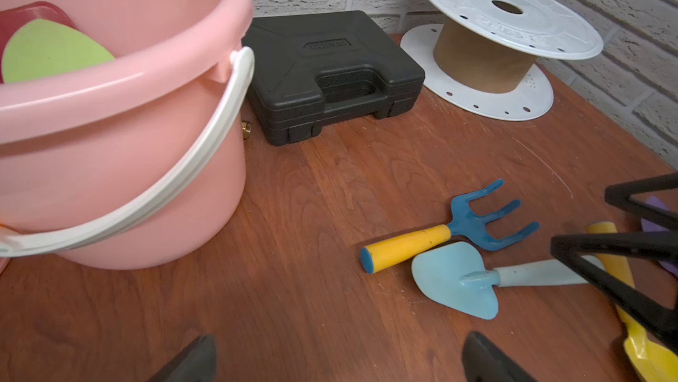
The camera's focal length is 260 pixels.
**A curtain drawn across the picture starting from the right side would cover which first, the yellow spade at pixel (47, 49) or the pale blue trowel at pixel (452, 278)?**
the pale blue trowel

**From the camera's perspective, is 'to the right of the yellow spade at pixel (47, 49)' a wrong description of where the pale blue trowel at pixel (452, 278) is?**
no

**After mirroring the image left-to-right, which would appear higher, the pale blue trowel at pixel (452, 278) or the yellow spade at pixel (47, 49)?**
the yellow spade

**If someone accidentally deleted half the image and the part of the pink bucket at pixel (83, 136) survived, which half went, right or left?**
right

